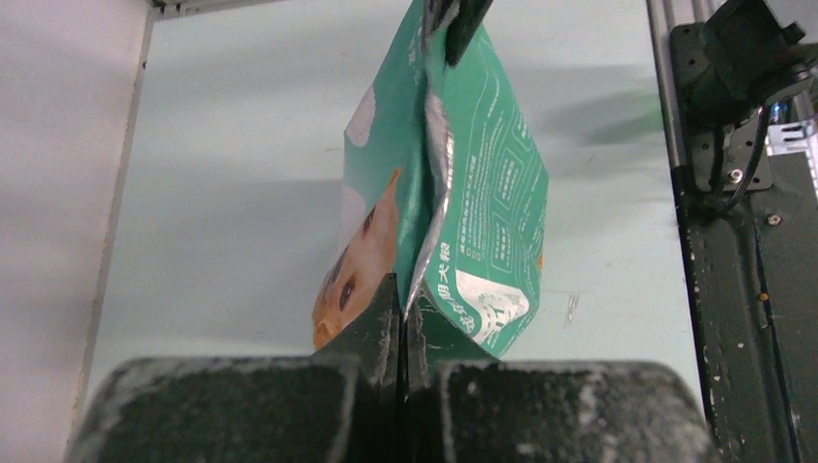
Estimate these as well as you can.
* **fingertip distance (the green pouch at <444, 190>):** 4.1 cm
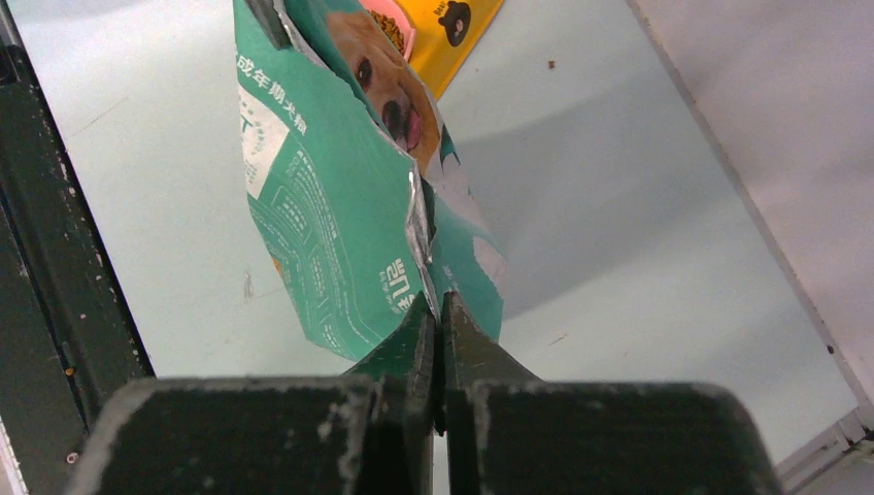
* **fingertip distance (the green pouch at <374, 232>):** 4.6 cm
